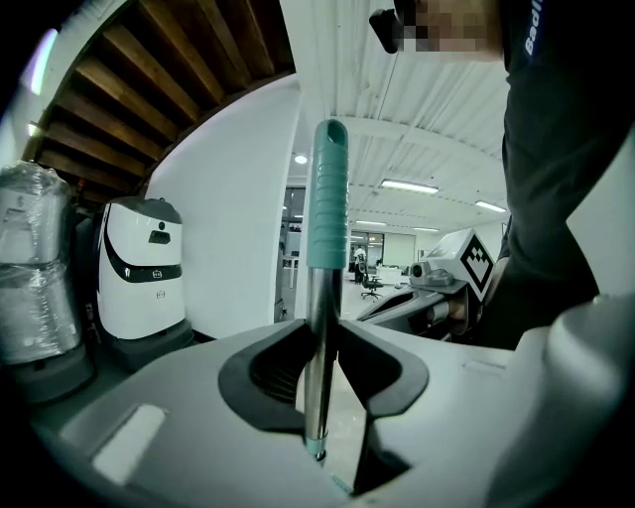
Question: At which pixel can you see a metal pole, and how far away, in millimeters? Format: JSON
Answer: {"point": [319, 350], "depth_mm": 89}

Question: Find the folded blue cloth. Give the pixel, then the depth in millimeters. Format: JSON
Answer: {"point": null, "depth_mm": null}

Question: What distance is the teal grip from the camera at in millimeters? Format: JSON
Answer: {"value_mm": 85}

